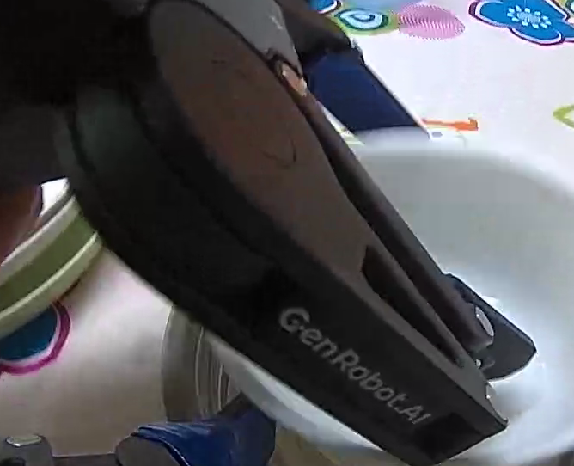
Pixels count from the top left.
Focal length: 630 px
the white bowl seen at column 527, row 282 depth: 14.9 cm
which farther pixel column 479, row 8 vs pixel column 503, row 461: pixel column 479, row 8
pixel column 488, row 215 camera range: 15.2 cm
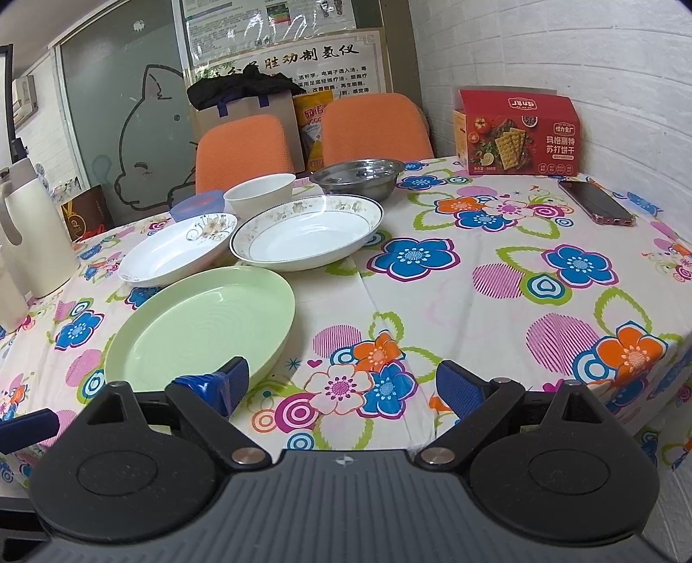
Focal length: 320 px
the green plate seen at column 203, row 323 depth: 27.5 cm
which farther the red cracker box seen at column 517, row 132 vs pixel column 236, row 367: the red cracker box seen at column 517, row 132
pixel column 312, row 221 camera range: 41.4 cm
